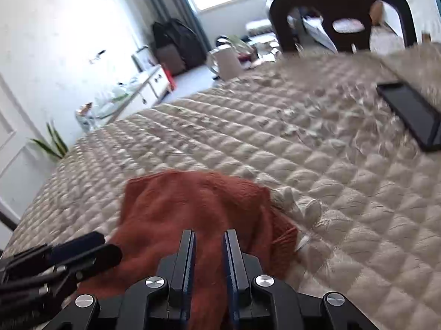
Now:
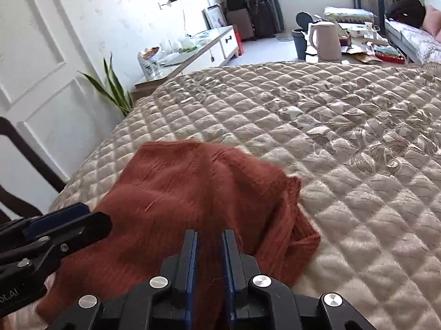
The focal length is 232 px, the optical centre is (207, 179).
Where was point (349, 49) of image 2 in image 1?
[253, 63]
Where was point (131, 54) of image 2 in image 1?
[70, 114]
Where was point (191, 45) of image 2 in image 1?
[123, 93]
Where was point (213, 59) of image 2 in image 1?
[145, 101]
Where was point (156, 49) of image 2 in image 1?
[90, 104]
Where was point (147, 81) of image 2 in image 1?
[88, 135]
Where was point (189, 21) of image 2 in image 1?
[118, 70]
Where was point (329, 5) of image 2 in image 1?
[250, 20]
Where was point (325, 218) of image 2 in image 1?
[107, 209]
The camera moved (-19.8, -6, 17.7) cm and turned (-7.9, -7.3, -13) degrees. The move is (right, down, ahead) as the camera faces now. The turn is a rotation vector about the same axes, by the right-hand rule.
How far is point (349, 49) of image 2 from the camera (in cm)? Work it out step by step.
Match in image 1: (253, 63)
Lens distortion: too large to triangulate
Estimated depth ≈ 101.0 cm
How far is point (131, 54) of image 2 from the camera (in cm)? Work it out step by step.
Match in image 1: (70, 114)
Lens distortion: too large to triangulate
Estimated depth ≈ 162.3 cm
